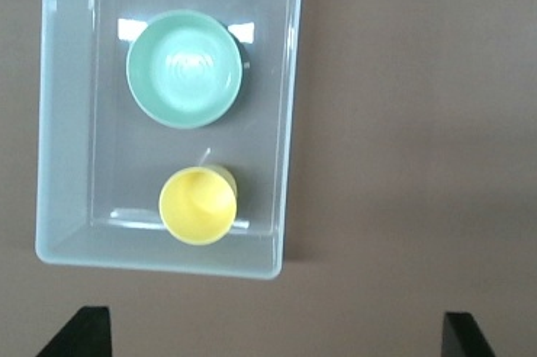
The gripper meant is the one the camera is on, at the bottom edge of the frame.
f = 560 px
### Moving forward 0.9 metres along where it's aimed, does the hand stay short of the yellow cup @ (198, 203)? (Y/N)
N

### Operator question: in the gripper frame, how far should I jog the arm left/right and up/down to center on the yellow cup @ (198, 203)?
Move 4.5 inches to the left and 2.1 inches down.

